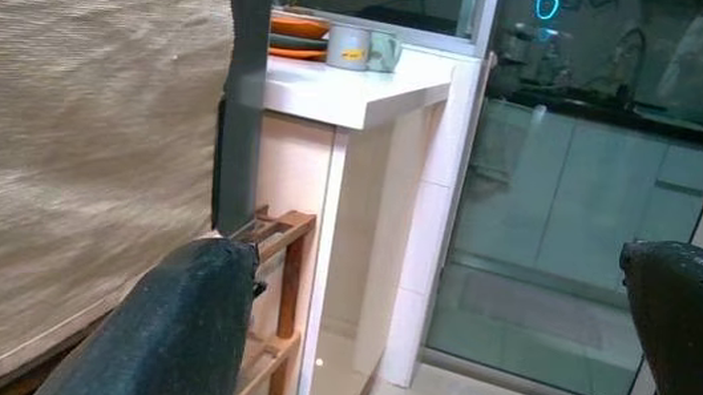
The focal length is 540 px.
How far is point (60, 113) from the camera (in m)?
0.311
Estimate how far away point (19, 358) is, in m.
0.329
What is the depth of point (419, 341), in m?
1.253
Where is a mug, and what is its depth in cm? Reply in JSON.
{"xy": [360, 48], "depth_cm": 96.9}
